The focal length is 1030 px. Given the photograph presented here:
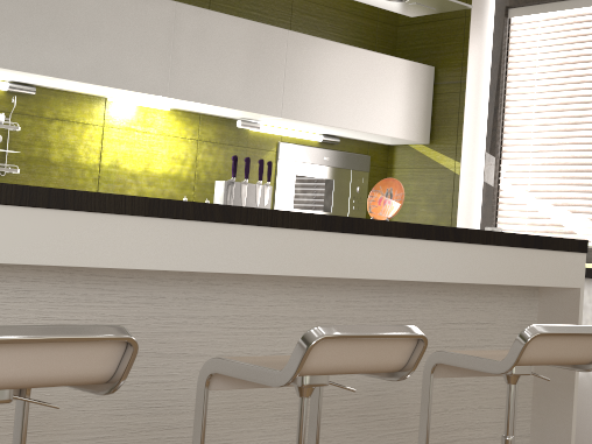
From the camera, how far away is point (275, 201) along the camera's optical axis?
213 inches

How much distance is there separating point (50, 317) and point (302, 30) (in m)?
3.00

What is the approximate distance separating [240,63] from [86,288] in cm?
213

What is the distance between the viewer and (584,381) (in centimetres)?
484

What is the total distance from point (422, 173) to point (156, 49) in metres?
1.83

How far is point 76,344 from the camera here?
201cm

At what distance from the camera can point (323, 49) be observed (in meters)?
5.16

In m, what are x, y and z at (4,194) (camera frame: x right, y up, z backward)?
(-0.71, 0.07, -2.56)

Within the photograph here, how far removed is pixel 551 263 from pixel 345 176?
1.92 metres

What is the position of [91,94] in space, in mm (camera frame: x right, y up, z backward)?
(-921, 575, -4717)

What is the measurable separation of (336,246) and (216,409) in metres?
0.63

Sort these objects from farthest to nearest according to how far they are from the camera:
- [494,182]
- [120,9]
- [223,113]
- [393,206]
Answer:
[494,182], [223,113], [120,9], [393,206]

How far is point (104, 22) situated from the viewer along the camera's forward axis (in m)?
4.38

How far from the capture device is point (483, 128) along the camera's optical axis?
5626 millimetres

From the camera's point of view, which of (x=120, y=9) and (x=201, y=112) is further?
(x=201, y=112)

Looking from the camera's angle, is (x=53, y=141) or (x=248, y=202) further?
(x=248, y=202)

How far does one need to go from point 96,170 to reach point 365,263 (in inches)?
72.4

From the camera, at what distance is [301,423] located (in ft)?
8.69

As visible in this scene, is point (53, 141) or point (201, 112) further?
point (201, 112)

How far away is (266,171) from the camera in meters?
5.38

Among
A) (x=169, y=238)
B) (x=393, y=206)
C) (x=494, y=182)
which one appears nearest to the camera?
(x=169, y=238)

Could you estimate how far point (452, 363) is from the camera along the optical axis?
10.3ft

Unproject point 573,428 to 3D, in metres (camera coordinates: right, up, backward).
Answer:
(1.12, -0.83, -4.12)
